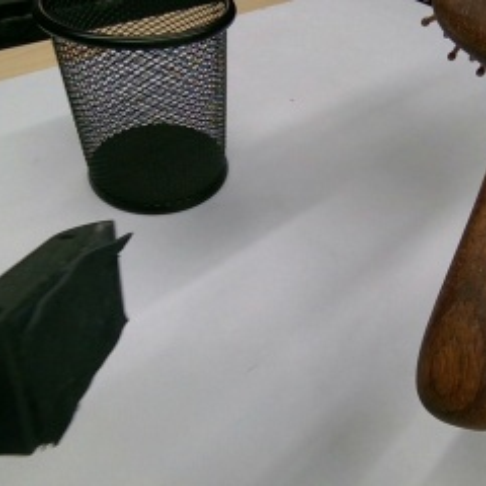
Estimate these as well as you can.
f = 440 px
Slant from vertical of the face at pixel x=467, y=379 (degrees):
45
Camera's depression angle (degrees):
47
